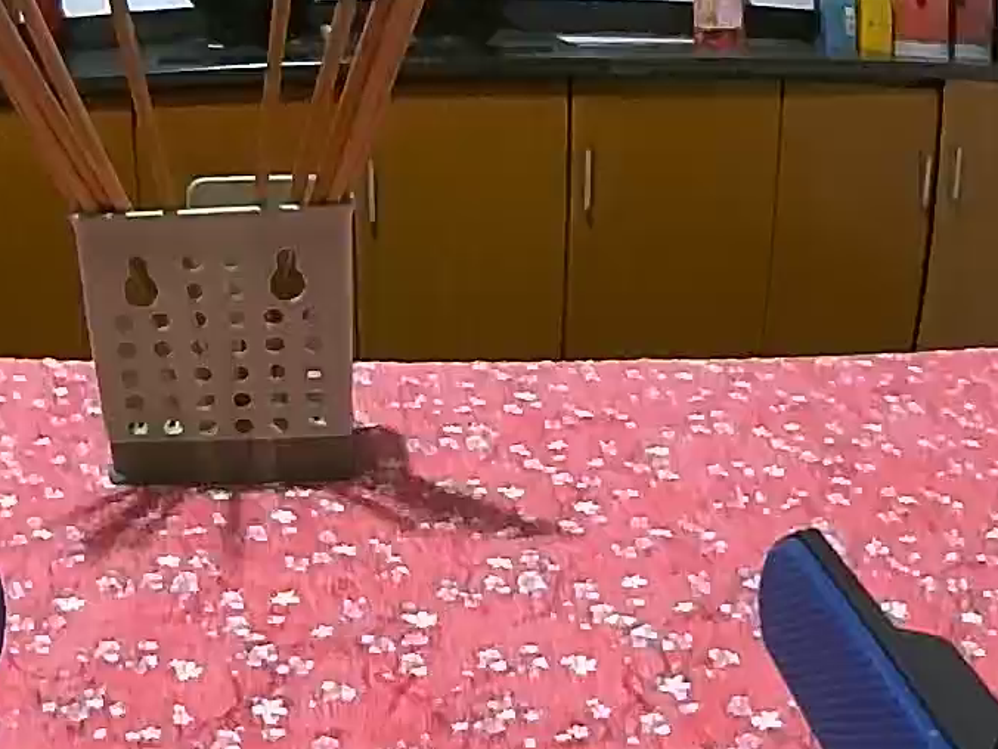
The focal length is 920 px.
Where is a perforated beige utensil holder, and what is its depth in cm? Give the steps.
Location: (217, 313)
Edge pixels: (92, 350), (354, 342)
Size in the image = √((354 - 92)² + (350 - 342)²) = 262 px
True size ≈ 12.7 cm
Distance from the camera = focal length · true size / size in the image = 920 · 12.7 / 262 = 44.6 cm
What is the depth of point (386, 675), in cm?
31.2
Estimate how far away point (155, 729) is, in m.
0.281
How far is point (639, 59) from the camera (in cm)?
152.5
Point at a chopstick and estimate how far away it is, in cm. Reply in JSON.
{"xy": [93, 160], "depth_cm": 38.7}
